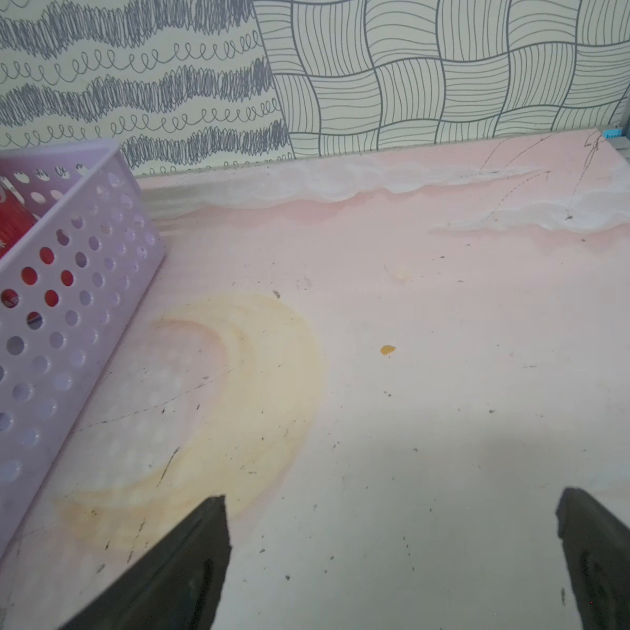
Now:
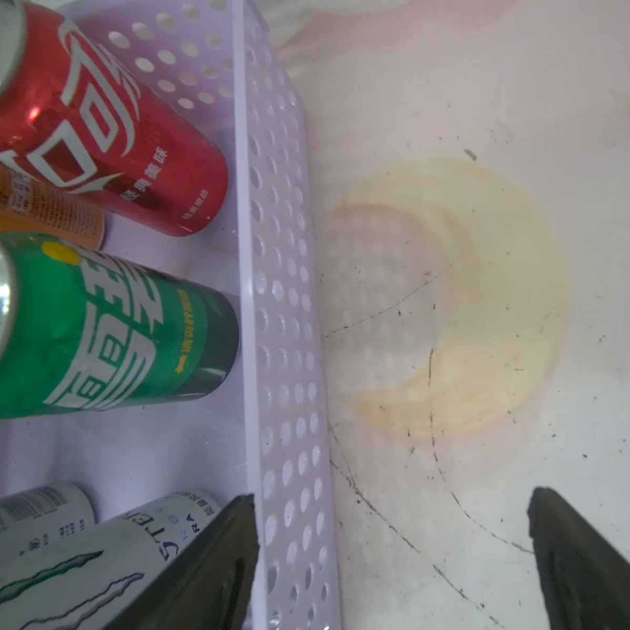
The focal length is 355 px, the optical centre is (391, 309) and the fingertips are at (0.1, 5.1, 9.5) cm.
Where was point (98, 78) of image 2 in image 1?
out of view
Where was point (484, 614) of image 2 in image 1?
out of view
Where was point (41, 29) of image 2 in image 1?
out of view
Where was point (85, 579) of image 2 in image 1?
out of view
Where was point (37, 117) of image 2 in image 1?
out of view
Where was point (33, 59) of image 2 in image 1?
out of view
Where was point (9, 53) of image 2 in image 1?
out of view
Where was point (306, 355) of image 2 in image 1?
[31, 431]
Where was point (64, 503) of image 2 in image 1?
out of view
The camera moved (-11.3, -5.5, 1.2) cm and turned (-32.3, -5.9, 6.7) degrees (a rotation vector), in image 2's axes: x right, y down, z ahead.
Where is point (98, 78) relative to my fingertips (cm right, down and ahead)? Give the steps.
Match in image 1: out of view, so can't triangulate
Estimated depth ≈ 15.3 cm
Right of the camera ≈ -12.7 cm
Down from the camera ≈ -9.3 cm
From the fingertips = (right, down, depth) - fingertips = (-12.7, -9.3, 15.3) - (0.1, 5.1, 9.5) = (-12.8, -14.4, 5.8) cm
Would closing now pinch that exact spot? no
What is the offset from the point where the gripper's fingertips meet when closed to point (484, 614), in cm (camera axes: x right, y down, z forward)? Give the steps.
Match in image 1: out of view, so can't triangulate
Estimated depth ≈ 17.2 cm
Right of the camera ≈ 4.5 cm
Down from the camera ≈ 13.8 cm
From the fingertips = (right, down, depth) - fingertips = (4.5, 13.8, 17.2) - (0.1, 5.1, 9.5) = (4.4, 8.7, 7.7) cm
Would closing now pinch that exact spot? no
